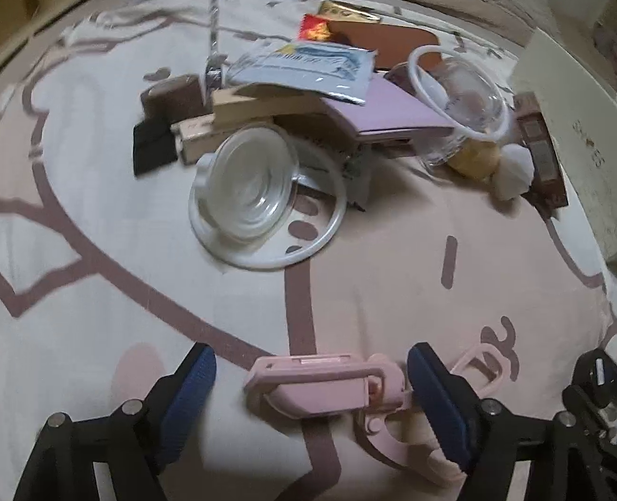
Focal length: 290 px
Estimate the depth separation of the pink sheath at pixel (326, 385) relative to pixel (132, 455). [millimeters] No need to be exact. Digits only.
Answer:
47
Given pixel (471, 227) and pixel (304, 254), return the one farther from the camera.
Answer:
pixel (471, 227)
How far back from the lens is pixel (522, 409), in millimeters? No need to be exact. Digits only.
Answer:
111
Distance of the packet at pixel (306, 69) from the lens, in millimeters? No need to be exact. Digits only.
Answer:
129
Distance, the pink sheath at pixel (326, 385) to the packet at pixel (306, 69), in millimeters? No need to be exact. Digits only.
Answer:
144
